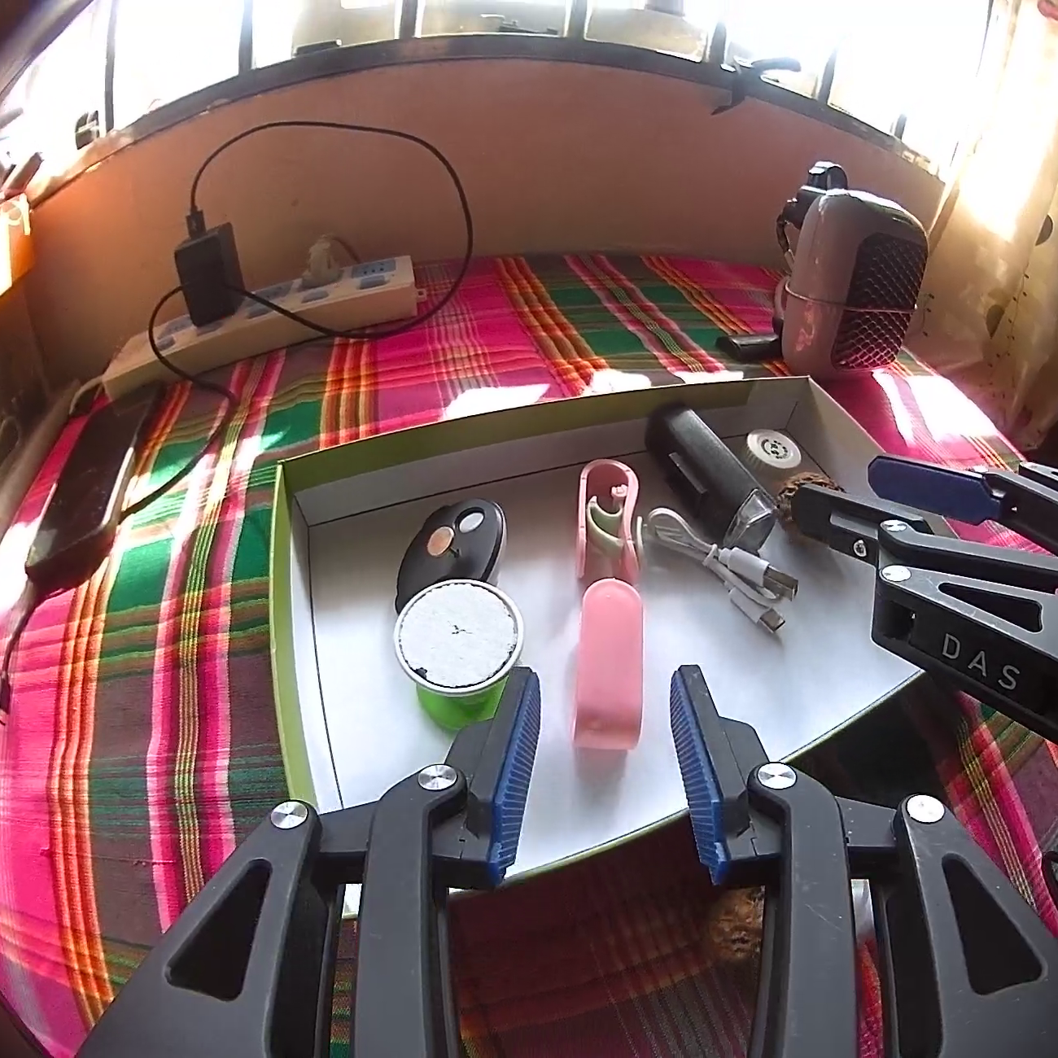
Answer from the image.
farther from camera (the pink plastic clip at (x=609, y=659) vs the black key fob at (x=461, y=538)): black key fob
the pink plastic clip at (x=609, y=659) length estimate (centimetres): 4.8
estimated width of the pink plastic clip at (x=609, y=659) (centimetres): 1.8
